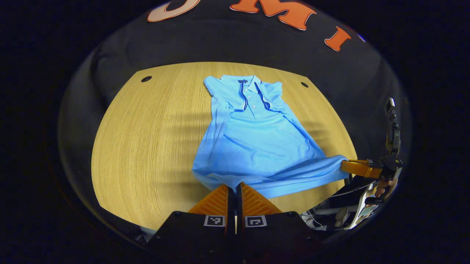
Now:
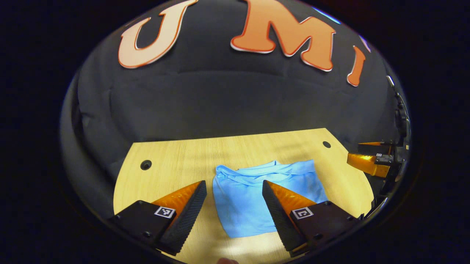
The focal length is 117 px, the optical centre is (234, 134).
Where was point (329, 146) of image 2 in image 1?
[306, 86]
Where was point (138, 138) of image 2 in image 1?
[143, 66]
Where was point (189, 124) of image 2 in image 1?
[191, 51]
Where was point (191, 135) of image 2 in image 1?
[190, 61]
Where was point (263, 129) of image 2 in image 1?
[247, 60]
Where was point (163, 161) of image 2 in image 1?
[164, 76]
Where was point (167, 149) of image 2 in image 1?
[168, 70]
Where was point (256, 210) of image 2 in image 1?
[232, 100]
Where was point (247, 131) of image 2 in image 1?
[234, 60]
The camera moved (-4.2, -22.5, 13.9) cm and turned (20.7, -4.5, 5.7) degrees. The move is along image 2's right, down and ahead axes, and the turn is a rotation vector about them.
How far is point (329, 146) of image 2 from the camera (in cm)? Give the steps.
Match in image 1: (306, 86)
Lens distortion: too large to triangulate
Estimated depth ≈ 47.2 cm
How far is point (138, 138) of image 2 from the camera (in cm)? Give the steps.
Match in image 1: (143, 66)
Lens distortion: too large to triangulate
Estimated depth ≈ 42.5 cm
